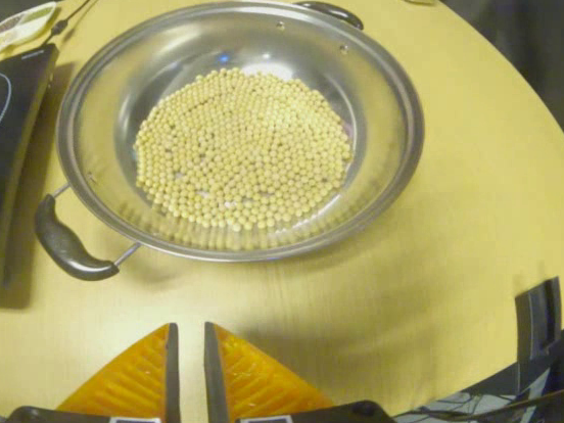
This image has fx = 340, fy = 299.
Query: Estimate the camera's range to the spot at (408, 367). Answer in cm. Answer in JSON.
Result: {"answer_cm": 22.3}
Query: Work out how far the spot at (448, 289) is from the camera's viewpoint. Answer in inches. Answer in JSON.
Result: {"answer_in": 9.8}
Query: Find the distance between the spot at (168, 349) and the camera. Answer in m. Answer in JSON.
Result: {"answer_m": 0.113}
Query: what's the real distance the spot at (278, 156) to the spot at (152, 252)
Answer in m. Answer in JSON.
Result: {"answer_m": 0.140}
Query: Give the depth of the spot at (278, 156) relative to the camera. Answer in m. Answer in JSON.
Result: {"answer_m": 0.279}
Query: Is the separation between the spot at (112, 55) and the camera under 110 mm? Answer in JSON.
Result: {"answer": false}
